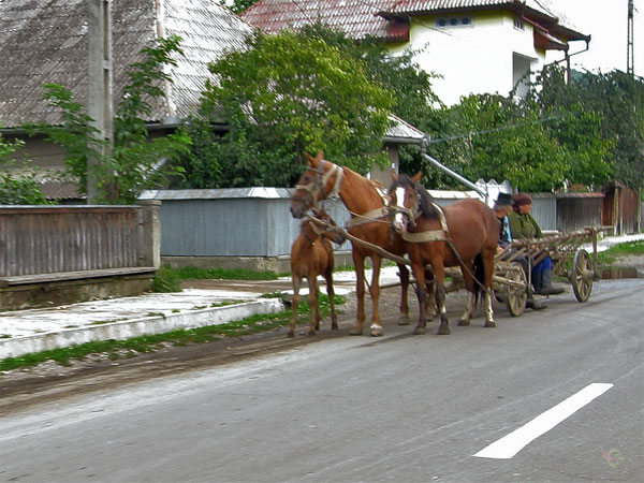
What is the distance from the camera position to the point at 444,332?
12758 millimetres

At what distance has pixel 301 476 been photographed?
6070 millimetres

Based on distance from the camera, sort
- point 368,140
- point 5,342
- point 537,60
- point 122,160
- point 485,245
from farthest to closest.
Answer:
point 537,60
point 368,140
point 122,160
point 485,245
point 5,342

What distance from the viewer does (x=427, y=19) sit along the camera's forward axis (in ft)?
145

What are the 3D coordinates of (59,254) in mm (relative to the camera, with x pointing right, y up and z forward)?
(-4006, -205, 15383)

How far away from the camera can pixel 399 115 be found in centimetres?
3219

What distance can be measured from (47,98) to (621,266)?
1705cm

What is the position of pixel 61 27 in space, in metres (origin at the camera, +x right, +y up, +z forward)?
(-7.32, 6.02, 28.34)

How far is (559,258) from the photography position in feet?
55.0

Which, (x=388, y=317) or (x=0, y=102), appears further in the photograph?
(x=0, y=102)

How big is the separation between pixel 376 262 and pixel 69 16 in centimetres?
1891

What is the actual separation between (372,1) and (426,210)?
34914 mm

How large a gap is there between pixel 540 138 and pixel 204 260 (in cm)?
1694

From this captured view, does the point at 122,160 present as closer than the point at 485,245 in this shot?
No

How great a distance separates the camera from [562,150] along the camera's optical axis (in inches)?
1420

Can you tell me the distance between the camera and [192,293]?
17344mm

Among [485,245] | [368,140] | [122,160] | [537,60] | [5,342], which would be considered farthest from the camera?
[537,60]

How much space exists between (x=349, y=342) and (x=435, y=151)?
2159cm

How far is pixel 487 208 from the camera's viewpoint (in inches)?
568

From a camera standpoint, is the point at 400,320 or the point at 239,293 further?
the point at 239,293

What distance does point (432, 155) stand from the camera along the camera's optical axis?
3294 cm

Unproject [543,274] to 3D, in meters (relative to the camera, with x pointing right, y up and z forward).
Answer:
(3.50, -0.52, 15.91)

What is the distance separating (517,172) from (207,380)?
2670 centimetres
